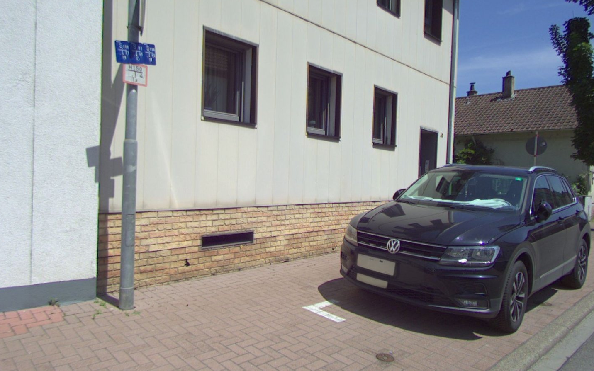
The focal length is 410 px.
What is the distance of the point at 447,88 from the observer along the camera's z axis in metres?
10.8

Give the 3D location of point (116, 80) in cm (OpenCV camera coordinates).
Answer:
(-184, -103, 406)

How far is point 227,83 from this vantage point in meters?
6.22

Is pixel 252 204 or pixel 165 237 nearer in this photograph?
pixel 165 237

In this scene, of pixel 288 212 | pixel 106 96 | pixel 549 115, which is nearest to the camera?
pixel 106 96

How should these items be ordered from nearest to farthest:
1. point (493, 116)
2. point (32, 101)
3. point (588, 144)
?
1. point (32, 101)
2. point (588, 144)
3. point (493, 116)

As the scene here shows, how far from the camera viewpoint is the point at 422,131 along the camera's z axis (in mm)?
10717

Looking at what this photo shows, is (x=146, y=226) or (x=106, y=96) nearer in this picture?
(x=106, y=96)

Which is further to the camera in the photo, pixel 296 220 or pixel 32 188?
pixel 296 220

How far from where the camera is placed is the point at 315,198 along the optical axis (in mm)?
6904

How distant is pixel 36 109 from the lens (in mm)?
3692

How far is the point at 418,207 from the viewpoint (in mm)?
4758

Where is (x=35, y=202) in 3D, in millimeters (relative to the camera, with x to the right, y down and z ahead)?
(-2487, 157, 3726)

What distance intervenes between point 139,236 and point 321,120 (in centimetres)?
407

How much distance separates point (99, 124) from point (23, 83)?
2.54 feet

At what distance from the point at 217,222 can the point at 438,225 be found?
2714mm

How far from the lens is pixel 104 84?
4.14 meters

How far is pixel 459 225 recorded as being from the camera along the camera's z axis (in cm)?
414

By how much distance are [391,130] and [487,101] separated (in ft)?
58.5

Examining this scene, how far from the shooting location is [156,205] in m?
4.67

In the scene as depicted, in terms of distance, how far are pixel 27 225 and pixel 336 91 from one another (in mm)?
5318

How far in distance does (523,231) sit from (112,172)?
165 inches

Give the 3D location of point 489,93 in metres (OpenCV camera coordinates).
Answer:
(11.25, -5.19, 25.14)
